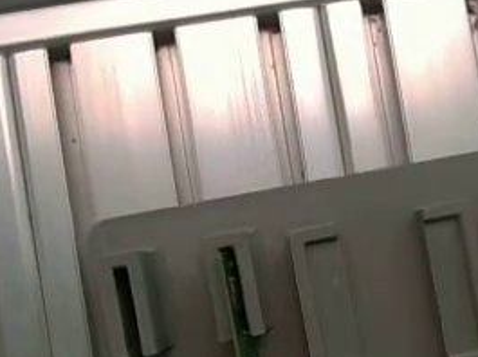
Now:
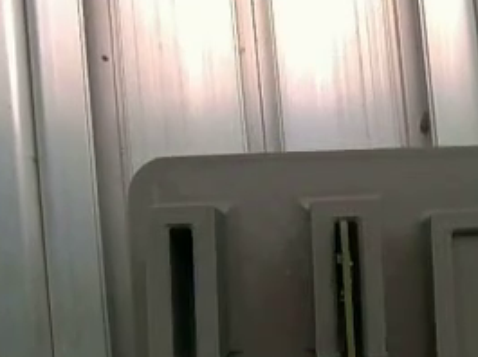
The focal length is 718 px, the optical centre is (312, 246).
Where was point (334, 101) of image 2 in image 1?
[234, 155]
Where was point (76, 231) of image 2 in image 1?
[61, 262]
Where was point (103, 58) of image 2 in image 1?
[73, 140]
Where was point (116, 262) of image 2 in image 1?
[90, 281]
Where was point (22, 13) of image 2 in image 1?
[13, 112]
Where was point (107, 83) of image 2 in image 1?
[76, 157]
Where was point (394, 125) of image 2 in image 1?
[277, 172]
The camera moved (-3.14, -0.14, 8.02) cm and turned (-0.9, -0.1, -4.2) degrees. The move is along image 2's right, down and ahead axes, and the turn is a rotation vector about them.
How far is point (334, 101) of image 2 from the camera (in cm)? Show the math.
In image 1: (234, 155)
Lens distortion: small
Corrected for the turn = (234, 155) rotated by (0.9, 0.1, 4.2) degrees = (242, 138)
Shift in x = 242 - 334 = -92 px
Pixels from centre = 242 - 312 = -70 px
Depth = (focal length * move right - pixels from centre * move ahead) / shift = (718 * (-3.14) - (-70) * 8.02) / (-92) = (-2254.52 - (-561.4)) / (-92) = -1693.12 / (-92) = 18.4 cm
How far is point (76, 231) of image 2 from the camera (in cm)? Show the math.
In image 1: (61, 262)
Lens distortion: small
Corrected for the turn = (61, 262) rotated by (0.9, 0.1, 4.2) degrees = (62, 232)
Shift in x = 62 - 76 = -14 px
Pixels from centre = 62 - 312 = -250 px
Depth = (focal length * move right - pixels from centre * move ahead) / shift = (718 * (-3.14) - (-250) * 8.02) / (-14) = (-2254.52 - (-2005)) / (-14) = -249.52 / (-14) = 17.8 cm
